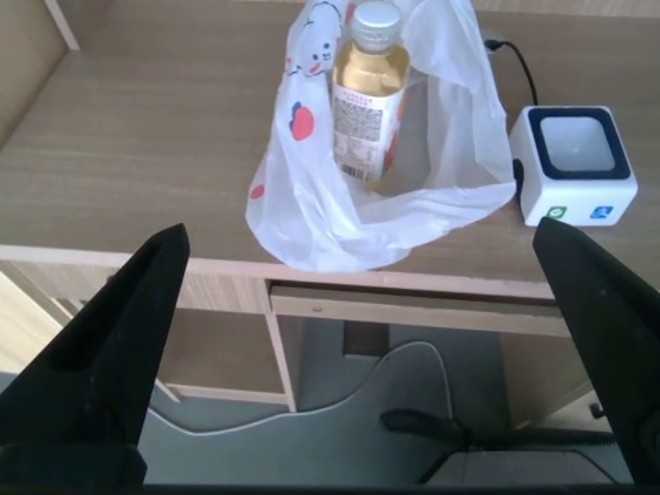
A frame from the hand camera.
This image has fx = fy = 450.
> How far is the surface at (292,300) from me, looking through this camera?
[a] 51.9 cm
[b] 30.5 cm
[a]
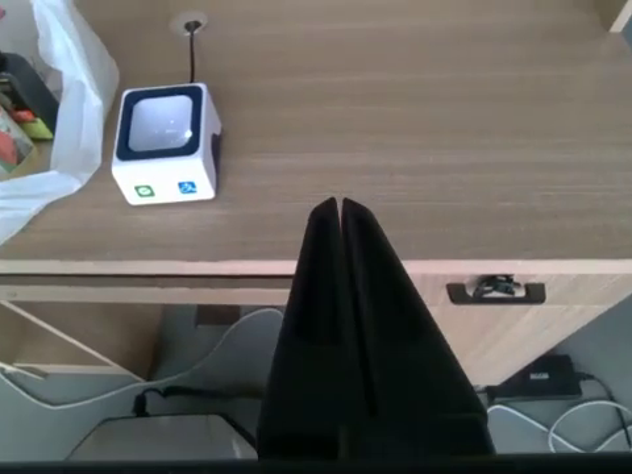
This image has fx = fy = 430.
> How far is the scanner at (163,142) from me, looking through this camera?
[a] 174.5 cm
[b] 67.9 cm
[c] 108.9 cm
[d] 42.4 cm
[d]
